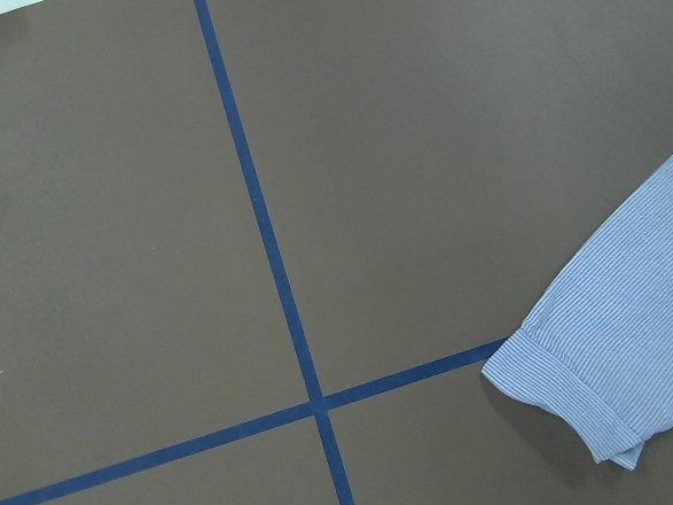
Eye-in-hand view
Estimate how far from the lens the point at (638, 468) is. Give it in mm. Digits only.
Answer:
363
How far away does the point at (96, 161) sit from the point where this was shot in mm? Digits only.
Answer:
431
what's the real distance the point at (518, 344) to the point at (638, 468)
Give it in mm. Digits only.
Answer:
115
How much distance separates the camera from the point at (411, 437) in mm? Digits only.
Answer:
373
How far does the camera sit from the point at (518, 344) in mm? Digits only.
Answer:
379
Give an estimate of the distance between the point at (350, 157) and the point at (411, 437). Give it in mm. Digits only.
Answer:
216
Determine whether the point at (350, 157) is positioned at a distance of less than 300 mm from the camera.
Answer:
no
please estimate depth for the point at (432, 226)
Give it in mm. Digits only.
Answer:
408
